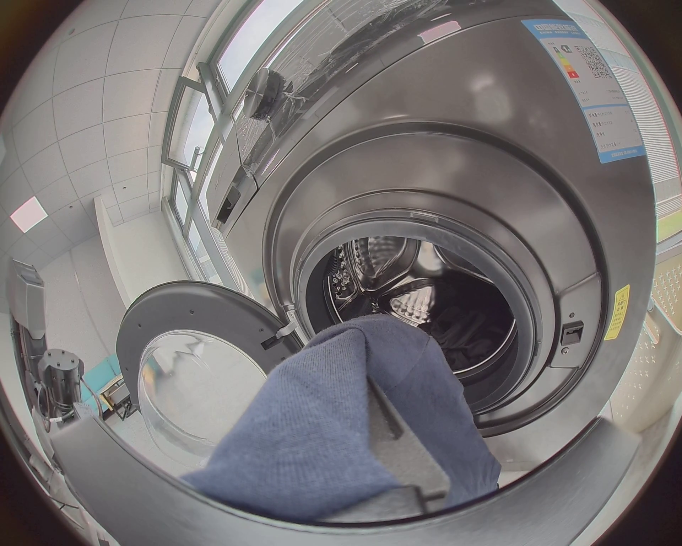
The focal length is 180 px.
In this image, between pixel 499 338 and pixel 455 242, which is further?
pixel 499 338

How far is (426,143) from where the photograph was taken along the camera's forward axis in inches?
4.34

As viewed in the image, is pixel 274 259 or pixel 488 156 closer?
pixel 488 156

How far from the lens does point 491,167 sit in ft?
0.308

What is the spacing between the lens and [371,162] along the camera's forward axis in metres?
0.141

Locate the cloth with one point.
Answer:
(319, 419)

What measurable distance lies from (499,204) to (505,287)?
6.7 centimetres

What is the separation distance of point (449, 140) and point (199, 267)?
3.486 m

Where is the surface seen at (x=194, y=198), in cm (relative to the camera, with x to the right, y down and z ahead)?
(-194.3, -98.8, 193.3)

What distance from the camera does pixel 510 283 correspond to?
117 mm

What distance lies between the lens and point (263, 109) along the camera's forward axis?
0.505ft

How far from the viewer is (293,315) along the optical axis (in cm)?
33.1

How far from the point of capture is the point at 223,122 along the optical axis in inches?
41.17

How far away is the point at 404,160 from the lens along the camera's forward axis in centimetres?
12.6

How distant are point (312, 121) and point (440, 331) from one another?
0.397 m

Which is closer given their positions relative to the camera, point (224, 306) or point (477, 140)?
point (477, 140)

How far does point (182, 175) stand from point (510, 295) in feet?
10.334

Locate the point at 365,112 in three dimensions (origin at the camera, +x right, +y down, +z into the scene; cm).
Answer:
(1.9, -12.8, 11.8)
